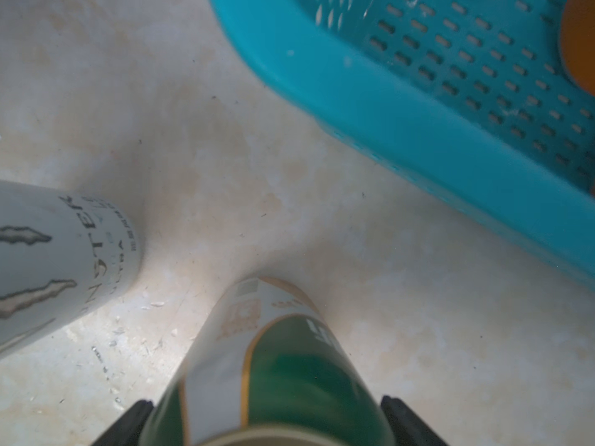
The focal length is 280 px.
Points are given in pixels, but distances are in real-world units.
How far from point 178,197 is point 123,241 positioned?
36 millimetres

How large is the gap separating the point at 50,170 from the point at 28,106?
0.106 ft

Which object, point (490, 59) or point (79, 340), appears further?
point (490, 59)

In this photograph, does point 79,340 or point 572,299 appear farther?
point 572,299

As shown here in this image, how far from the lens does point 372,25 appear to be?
0.526 ft

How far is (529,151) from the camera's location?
0.173 m

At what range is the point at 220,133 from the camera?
0.499 feet

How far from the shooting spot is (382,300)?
16.6cm

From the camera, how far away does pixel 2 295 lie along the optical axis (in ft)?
0.202

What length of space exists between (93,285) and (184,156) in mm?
76

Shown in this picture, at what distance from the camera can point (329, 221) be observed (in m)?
0.161

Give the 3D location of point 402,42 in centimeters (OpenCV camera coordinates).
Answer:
(5.4, -8.9, 16.3)

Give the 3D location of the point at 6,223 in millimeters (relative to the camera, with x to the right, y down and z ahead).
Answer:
(-82, 0, 70)

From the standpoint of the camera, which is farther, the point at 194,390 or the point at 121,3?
the point at 121,3

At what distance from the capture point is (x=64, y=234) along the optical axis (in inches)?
3.57

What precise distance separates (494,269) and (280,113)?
14.9 cm

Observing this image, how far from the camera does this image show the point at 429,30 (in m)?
0.165

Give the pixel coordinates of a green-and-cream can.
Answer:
(276, 360)
